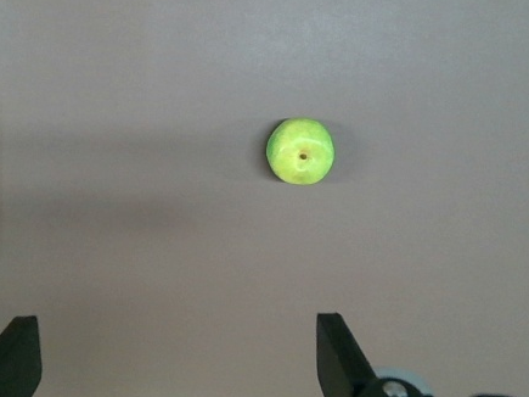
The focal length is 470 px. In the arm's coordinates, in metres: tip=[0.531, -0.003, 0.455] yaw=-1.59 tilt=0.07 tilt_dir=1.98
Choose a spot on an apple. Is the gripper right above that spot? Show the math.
Apple: at (302, 151)
Spot straight below the gripper: (219, 147)
Offset right in the image: about 0.098 m
Offset up in the image: about 0.002 m
Image right, in the arm's axes = (cos(yaw), sin(yaw)) = (cos(-1.59), sin(-1.59)) = (-0.019, -1.000)
Image up, in the arm's axes = (-sin(yaw), cos(yaw)) = (1.000, -0.019)
Move = offset right * image right + offset up * image up = 0.098 * (-0.019, -1.000) + 0.002 * (1.000, -0.019) = (0.000, -0.098) m
New position = tip + move = (0.531, -0.003) + (0.000, -0.098) = (0.531, -0.101) m
Length of the move = sqrt(0.000^2 + (-0.098)^2) = 0.098 m
Lined up (within 0.02 m)? 0.098 >= 0.02, so no
